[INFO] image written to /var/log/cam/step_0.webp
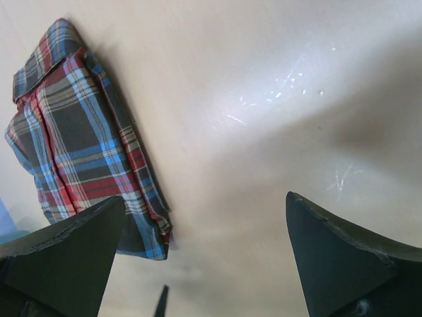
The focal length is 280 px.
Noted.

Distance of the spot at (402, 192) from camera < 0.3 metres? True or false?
True.
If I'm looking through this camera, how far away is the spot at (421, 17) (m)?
0.127
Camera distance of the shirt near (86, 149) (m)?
0.277
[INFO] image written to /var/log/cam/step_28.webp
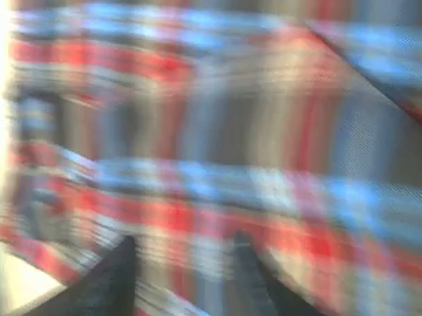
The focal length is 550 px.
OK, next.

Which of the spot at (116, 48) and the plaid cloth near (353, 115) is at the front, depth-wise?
plaid cloth near (353, 115)
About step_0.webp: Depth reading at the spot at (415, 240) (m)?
0.160
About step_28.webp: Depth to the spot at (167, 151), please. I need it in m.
0.357
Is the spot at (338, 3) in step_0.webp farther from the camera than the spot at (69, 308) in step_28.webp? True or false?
True.
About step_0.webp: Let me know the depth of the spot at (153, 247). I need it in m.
0.288
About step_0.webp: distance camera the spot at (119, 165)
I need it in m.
0.266
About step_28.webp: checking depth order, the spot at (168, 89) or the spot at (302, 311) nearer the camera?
spot at (302, 311)
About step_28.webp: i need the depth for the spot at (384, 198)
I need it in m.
0.245
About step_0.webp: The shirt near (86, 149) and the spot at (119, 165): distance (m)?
0.041
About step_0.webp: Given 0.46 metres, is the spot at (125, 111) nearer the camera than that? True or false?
True.
